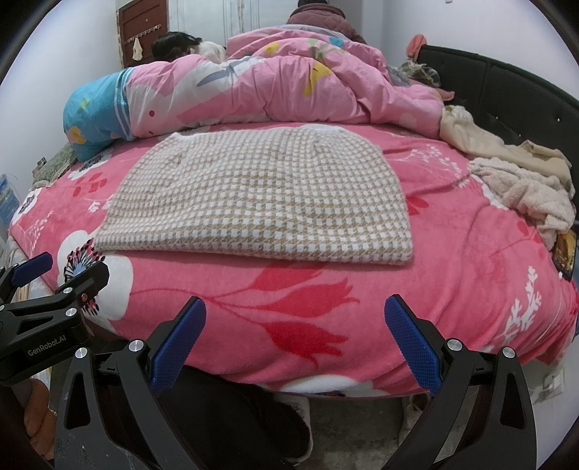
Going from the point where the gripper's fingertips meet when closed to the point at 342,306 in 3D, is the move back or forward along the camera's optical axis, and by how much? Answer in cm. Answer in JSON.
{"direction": "forward", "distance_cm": 8.0}

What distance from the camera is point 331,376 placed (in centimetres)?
19.7

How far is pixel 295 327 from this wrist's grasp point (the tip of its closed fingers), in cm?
8.7

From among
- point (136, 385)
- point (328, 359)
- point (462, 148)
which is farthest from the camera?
point (462, 148)

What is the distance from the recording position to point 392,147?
432 millimetres

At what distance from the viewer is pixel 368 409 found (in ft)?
1.898

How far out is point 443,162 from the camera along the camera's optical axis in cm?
42.2

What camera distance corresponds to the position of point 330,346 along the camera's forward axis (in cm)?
19.5

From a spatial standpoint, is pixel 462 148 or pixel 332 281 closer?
pixel 332 281

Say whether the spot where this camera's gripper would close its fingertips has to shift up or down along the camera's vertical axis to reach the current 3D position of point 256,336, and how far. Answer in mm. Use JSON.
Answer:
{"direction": "down", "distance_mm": 60}

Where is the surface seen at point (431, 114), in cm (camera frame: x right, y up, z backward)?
(38.6, 35.1, -47.6)

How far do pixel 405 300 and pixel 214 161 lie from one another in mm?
320

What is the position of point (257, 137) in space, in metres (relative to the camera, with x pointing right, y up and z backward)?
(-0.064, 0.170, -0.347)

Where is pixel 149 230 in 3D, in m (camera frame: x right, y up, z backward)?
(-0.184, 0.009, -0.239)

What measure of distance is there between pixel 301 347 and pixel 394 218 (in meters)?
0.182

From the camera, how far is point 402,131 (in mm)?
544

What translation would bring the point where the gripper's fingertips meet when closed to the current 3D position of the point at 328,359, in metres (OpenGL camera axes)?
(0.031, -0.083, -0.065)

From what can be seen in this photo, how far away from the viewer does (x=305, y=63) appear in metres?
0.467

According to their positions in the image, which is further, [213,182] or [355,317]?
[213,182]

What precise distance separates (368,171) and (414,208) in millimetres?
90

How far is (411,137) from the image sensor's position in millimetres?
503

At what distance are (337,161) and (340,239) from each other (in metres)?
0.134

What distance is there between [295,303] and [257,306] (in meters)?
0.038

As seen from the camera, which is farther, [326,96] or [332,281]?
[326,96]

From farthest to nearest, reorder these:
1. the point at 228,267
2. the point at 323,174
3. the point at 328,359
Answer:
1. the point at 323,174
2. the point at 228,267
3. the point at 328,359

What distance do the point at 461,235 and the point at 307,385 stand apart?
28.2 centimetres

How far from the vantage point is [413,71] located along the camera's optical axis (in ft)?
2.785
